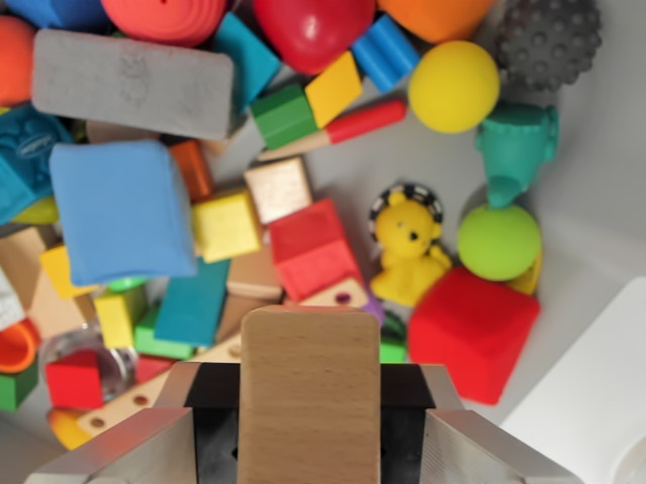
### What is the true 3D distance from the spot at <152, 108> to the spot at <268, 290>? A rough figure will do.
168mm

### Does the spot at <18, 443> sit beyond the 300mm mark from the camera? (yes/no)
yes

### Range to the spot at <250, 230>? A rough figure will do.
385mm

